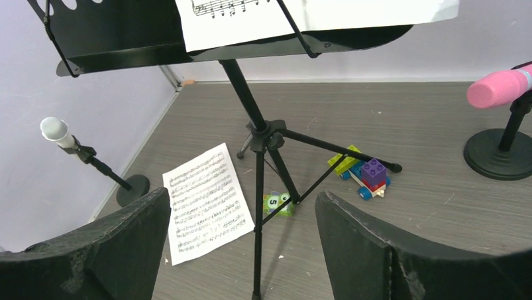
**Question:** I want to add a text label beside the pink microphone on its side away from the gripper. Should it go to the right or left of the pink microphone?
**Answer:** right

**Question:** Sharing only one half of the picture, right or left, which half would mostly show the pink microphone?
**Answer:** right

